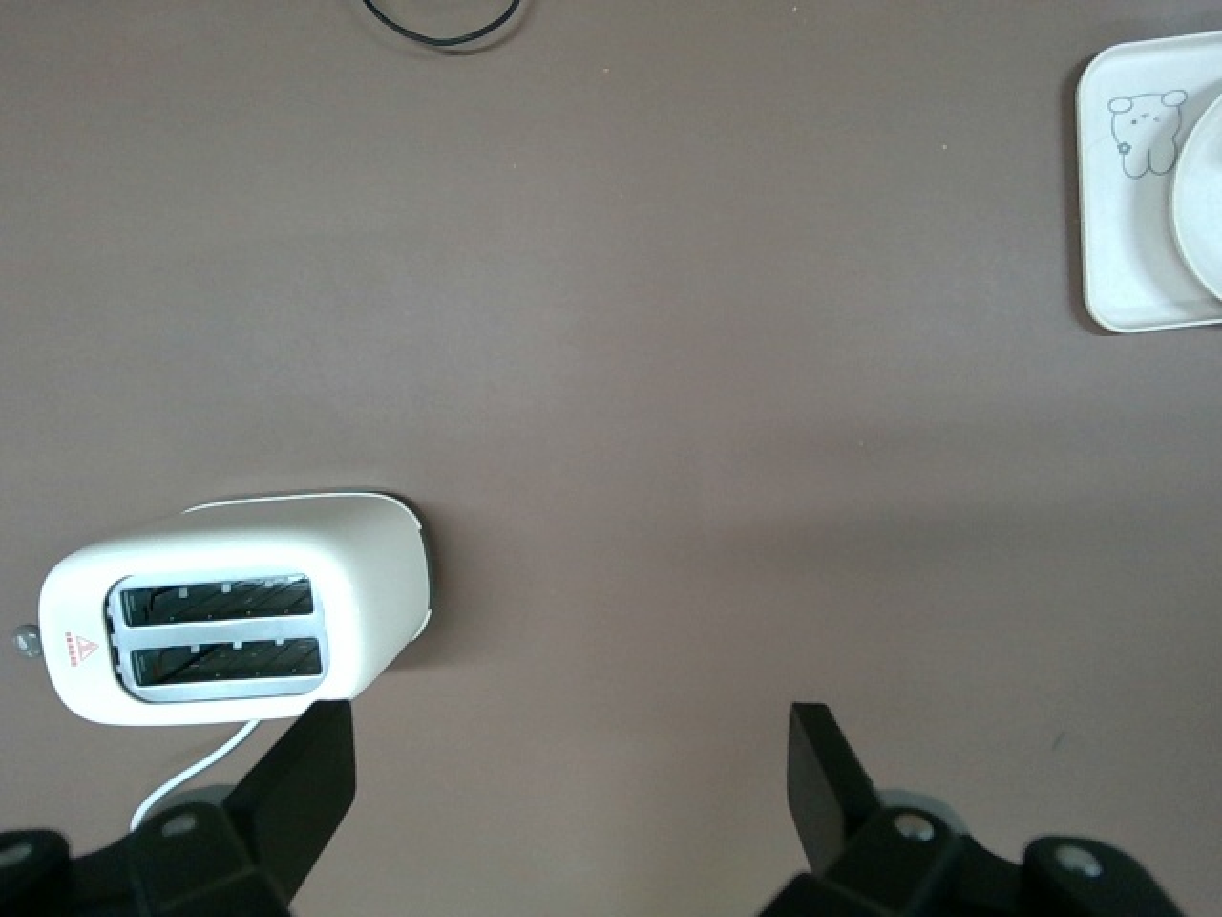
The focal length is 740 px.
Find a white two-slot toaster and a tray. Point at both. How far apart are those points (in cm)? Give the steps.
White two-slot toaster: pixel (239, 612), depth ~ 51.1 cm
Tray: pixel (1125, 230), depth ~ 58.6 cm
Difference in the image plane ~ 72.9 cm
Depth difference = 58.6 - 51.1 = 7.5 cm
Distance = sqrt(difference in the image plane**2 + depth difference**2) = sqrt(72.9**2 + 7.5**2) = 73.3 cm
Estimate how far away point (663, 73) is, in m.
0.584
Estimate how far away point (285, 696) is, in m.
0.482
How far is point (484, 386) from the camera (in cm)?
61.5
